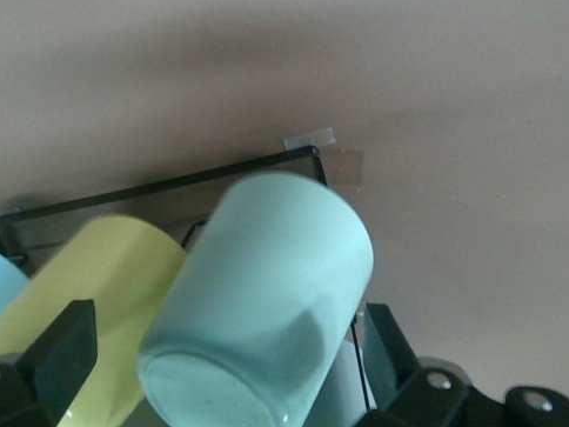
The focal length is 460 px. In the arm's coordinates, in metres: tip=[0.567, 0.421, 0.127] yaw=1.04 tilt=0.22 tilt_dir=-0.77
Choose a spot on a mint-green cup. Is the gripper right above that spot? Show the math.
Mint-green cup: pixel (261, 311)
Where the gripper would land: (233, 313)
Error right in the image ≈ 0.011 m
Error up in the image ≈ 0.011 m
Image right, in the arm's axes = (cos(yaw), sin(yaw)) = (cos(1.04), sin(1.04)) = (0.506, 0.862)
Image up, in the arm's axes = (-sin(yaw), cos(yaw)) = (-0.862, 0.506)
Move = error right × image right + error up × image up = 0.011 × (0.506, 0.862) + 0.011 × (-0.862, 0.506) = (-0.004, 0.015) m
Goal = tip + move = (0.567, 0.421) + (-0.004, 0.015) = (0.563, 0.436) m
Length of the move = √((-0.004)² + 0.015²) = 0.016 m
Lined up (within 0.02 m)? 0.016 < 0.02, so yes
